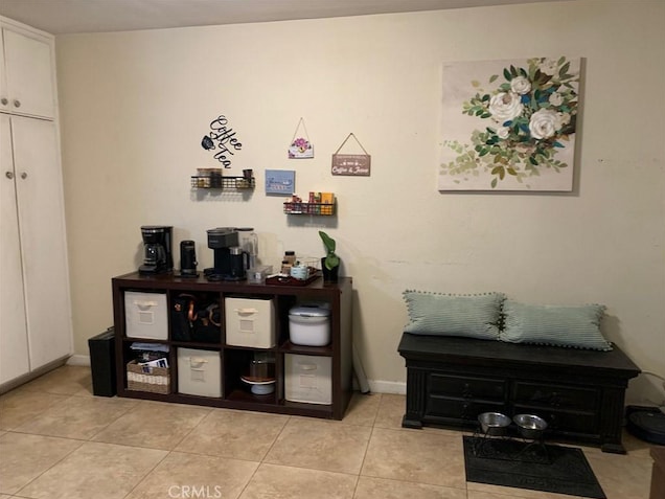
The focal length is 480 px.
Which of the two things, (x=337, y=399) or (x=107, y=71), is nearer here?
(x=337, y=399)

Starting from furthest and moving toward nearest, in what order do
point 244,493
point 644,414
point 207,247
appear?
point 207,247, point 644,414, point 244,493

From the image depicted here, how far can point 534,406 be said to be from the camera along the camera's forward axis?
8.09ft

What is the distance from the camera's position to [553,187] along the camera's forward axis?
269cm

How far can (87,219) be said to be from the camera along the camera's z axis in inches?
133

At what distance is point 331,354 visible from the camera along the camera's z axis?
2.69 m

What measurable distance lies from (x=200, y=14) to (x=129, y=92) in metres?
0.76

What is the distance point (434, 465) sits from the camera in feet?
7.51

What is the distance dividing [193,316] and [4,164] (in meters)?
1.47

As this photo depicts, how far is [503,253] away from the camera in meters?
2.82

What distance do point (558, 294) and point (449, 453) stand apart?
1.12 meters

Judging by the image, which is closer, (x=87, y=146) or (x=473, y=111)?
(x=473, y=111)

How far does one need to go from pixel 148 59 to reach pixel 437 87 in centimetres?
186

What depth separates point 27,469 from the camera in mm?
2240

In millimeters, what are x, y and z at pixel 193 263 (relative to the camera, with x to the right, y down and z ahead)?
(-872, 86, 3041)

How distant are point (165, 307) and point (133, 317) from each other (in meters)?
0.23

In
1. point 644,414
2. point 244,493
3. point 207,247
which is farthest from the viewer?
point 207,247

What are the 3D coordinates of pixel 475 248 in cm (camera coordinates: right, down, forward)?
(84, -1, 285)

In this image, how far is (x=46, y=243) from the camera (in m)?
3.26

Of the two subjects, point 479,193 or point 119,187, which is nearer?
point 479,193

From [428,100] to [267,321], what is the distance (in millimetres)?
1579

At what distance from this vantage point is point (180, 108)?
10.3 feet

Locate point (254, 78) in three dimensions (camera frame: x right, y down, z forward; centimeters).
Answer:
(-49, -106, 301)
